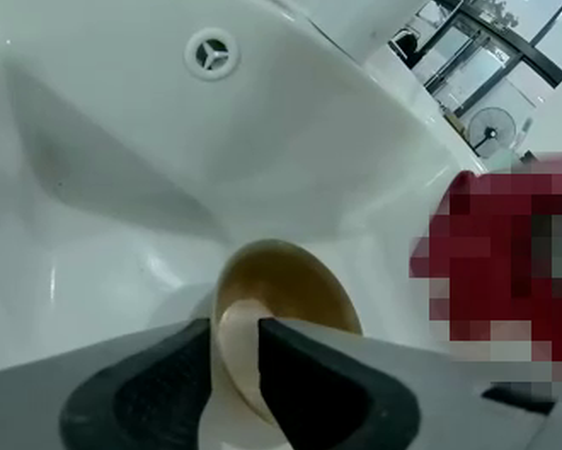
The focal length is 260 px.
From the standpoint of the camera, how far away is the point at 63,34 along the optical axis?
0.069 m

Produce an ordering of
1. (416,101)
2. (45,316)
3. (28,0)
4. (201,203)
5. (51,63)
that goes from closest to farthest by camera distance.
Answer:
(28,0) < (51,63) < (45,316) < (201,203) < (416,101)

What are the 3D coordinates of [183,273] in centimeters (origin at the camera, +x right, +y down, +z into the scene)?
(-6.9, 3.6, 17.5)

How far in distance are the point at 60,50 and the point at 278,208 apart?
0.185 meters

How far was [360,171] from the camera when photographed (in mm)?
225

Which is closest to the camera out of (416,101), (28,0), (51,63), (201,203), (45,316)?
(28,0)

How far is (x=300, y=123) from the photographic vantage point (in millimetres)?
167

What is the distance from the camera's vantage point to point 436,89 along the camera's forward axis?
379.4 centimetres

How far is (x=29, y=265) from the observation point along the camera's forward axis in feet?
0.307

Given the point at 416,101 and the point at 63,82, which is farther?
the point at 416,101

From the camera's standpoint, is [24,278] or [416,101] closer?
[24,278]

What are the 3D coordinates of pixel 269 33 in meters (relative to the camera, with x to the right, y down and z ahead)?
(-0.002, -0.100, 0.114)

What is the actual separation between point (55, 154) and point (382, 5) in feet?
0.717

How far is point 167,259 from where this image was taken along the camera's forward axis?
0.169 m

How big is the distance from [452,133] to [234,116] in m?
0.324

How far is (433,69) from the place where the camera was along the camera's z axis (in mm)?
3796

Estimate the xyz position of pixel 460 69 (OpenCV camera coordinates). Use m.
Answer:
(3.078, -2.436, 3.506)

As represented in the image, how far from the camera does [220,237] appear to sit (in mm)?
207

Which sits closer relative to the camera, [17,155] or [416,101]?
[17,155]

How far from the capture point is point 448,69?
3594mm

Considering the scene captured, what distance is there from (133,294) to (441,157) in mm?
318

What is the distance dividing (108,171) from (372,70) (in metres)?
0.203

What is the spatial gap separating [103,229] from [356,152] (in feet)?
0.648
